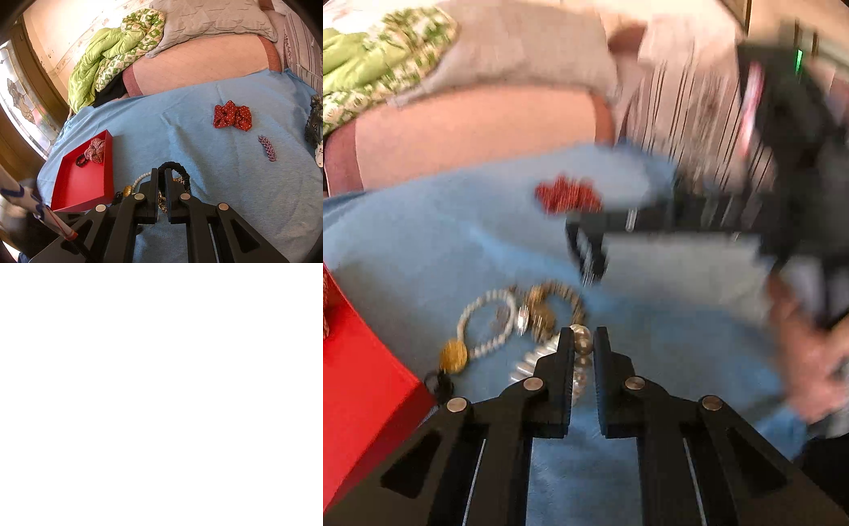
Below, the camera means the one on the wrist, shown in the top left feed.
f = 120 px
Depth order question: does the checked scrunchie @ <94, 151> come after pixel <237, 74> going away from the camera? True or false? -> false
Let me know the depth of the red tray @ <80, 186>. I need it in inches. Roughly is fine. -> 11 in
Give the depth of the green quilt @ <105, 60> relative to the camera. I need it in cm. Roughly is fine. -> 56 cm
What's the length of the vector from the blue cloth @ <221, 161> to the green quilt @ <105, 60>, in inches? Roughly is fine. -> 30 in
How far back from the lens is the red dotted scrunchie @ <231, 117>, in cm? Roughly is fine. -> 22 cm
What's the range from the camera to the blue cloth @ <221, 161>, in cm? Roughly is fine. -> 20 cm
